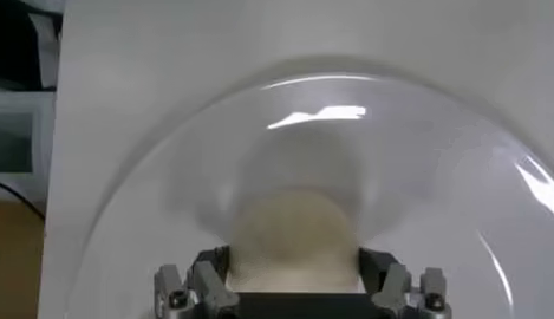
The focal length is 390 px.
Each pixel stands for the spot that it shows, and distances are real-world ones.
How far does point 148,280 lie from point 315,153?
0.424 ft

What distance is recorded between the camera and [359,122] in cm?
24.5

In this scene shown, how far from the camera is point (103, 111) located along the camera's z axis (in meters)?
0.27

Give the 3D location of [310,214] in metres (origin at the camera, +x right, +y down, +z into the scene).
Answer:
(0.020, 0.033, 0.236)

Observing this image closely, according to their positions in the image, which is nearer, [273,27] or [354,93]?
[354,93]

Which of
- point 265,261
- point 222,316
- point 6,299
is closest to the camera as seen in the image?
point 222,316

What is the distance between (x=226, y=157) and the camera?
24.3cm

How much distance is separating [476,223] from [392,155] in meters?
0.07

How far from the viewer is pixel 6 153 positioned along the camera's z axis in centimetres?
81.0

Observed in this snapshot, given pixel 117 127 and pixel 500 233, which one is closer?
pixel 500 233

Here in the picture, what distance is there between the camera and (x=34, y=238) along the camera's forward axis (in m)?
0.99

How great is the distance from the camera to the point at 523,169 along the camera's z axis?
9.24 inches

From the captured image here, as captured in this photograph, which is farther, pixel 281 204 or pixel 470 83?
pixel 470 83

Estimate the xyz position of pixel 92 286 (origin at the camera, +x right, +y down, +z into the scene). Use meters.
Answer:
(-0.107, 0.074, 0.224)

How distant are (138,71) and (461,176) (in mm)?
223

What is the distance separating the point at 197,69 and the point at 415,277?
196mm

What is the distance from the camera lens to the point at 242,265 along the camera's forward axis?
23.2cm

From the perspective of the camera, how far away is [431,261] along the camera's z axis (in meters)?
0.24

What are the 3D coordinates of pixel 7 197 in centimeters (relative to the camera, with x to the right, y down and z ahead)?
(-58.4, 8.3, 83.7)

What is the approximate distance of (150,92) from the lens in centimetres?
26.7

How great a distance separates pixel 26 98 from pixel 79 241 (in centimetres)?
67.7

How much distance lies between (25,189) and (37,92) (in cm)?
20.1

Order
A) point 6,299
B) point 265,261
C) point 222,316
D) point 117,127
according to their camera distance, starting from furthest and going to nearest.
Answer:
point 6,299 > point 117,127 > point 265,261 > point 222,316
